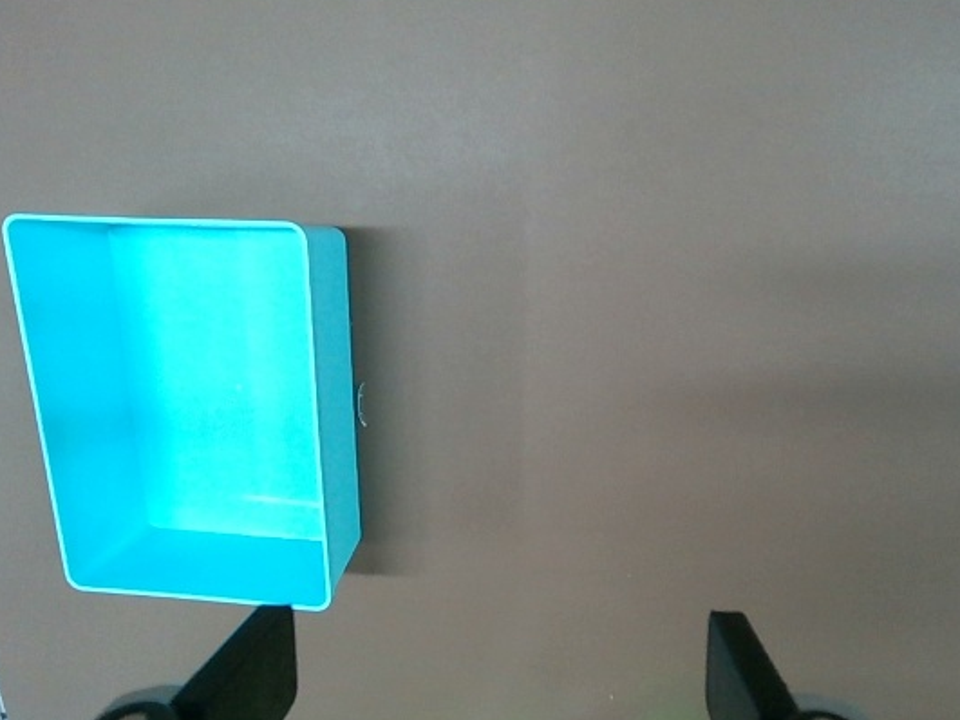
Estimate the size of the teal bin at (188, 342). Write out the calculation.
Actual size ≈ 33.1 cm
Opposite edges: (175, 220), (191, 597)
Apparent size = √((191 − 175)² + (597 − 220)²) = 377 px
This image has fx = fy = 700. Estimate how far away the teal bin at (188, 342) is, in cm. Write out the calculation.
Distance from the camera = focal length × actual size / apparent size = 700 × 33.1 / 377 = 61.5 cm
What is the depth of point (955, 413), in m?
0.595
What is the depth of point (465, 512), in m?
0.663
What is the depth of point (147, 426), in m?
0.671
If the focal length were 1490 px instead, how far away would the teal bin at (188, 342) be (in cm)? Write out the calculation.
Distance from the camera = focal length × actual size / apparent size = 1490 × 33.1 / 377 = 130.8 cm
